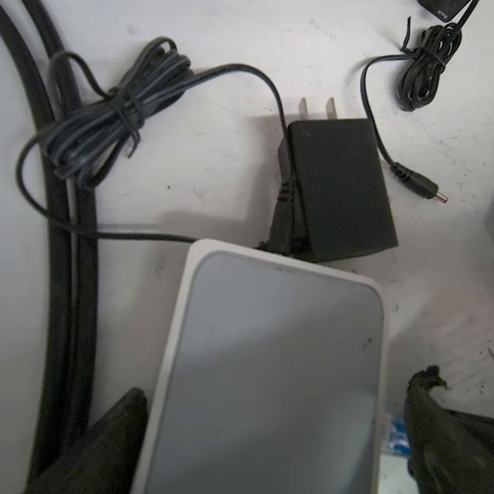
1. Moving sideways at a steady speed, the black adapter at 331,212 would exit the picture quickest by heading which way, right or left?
right
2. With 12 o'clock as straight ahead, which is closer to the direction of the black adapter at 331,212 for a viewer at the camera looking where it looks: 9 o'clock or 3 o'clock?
3 o'clock
